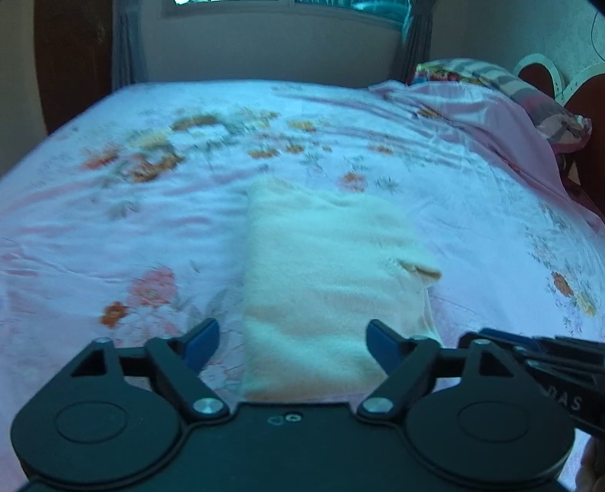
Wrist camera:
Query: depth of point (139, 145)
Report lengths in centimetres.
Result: approximately 52.4 centimetres
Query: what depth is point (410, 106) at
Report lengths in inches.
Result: approximately 36.1 inches
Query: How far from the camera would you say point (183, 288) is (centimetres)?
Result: approximately 27.2 centimetres
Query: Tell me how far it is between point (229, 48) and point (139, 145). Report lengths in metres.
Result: approximately 1.442 metres
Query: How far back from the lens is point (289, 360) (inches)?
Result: approximately 8.2 inches
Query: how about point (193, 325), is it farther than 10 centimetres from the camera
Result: yes
